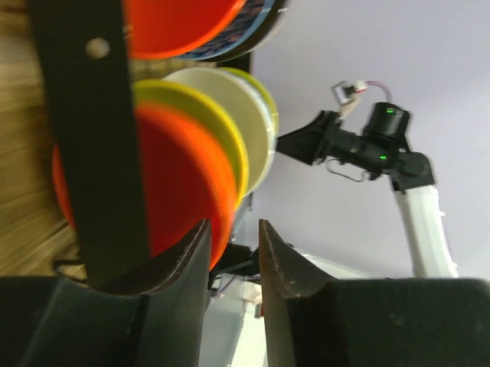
Lining my fingers up with the blue-white patterned bowl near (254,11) takes a sideways move of 1.1 cm to the right.
From the look of it, the blue-white patterned bowl is 18.8 cm from the camera.
